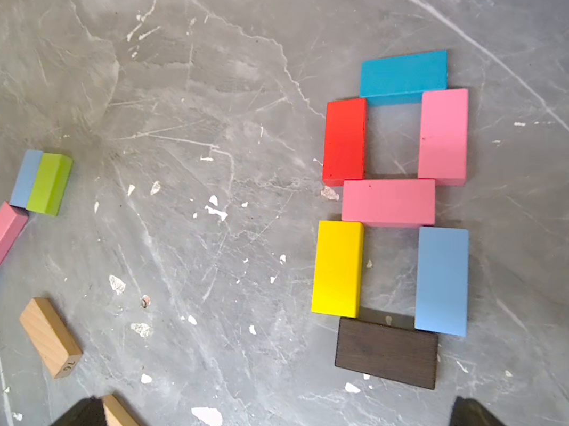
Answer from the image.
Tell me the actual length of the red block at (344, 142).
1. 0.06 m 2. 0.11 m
1
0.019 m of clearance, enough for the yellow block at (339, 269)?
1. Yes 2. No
2
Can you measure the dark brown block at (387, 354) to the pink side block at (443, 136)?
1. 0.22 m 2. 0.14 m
2
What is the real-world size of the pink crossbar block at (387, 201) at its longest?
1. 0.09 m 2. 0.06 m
2
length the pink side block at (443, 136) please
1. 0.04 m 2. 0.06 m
2
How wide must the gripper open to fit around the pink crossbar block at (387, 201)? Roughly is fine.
0.03 m
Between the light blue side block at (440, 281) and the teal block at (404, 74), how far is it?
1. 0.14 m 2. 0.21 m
1
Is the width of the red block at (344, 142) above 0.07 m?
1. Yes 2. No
2
